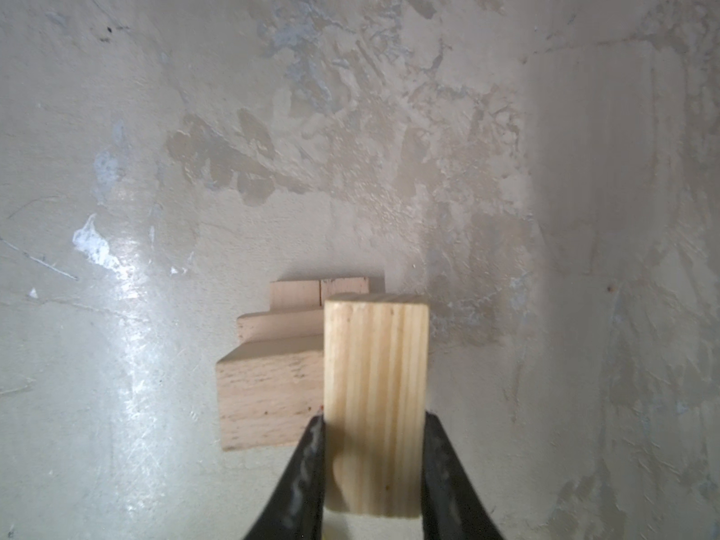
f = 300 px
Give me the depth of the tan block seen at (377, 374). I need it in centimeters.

8.5

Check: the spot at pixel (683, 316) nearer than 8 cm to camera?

no

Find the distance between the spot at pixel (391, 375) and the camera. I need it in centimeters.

8.4

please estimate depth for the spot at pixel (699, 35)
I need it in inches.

7.6

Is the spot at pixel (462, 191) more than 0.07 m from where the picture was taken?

yes

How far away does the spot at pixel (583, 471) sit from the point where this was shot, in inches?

7.1

